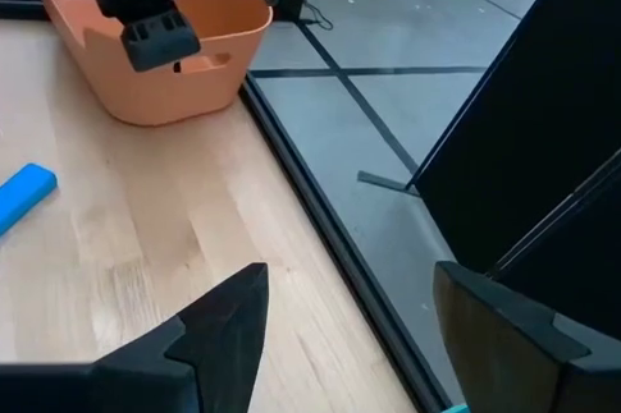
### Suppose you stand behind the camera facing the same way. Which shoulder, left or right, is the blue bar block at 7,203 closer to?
Left.

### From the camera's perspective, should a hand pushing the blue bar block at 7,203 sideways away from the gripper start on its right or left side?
Right.

